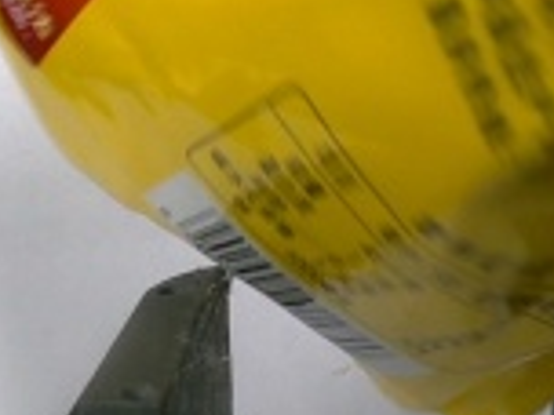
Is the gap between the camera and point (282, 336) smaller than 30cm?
yes
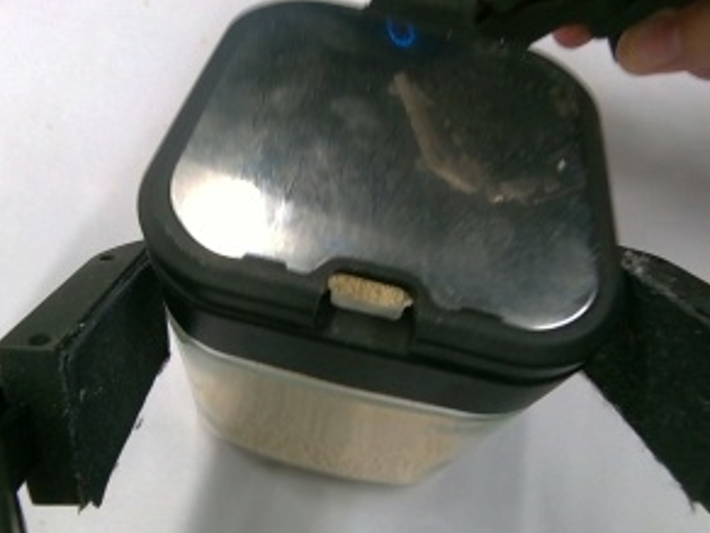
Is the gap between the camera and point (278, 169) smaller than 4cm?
no
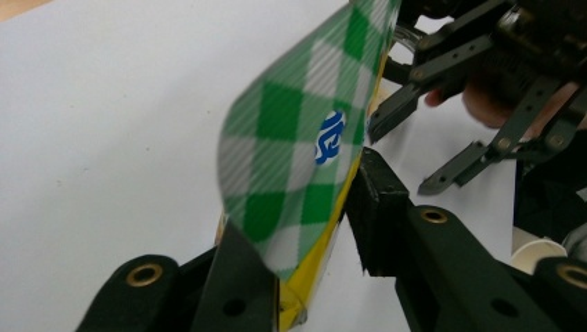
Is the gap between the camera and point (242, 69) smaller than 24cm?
no
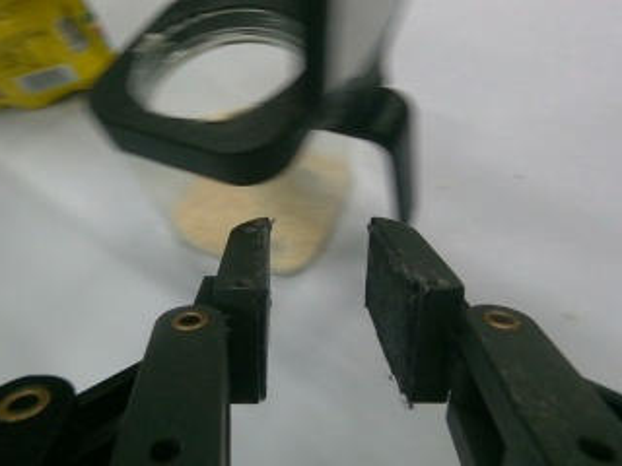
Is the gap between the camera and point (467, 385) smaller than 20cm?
yes
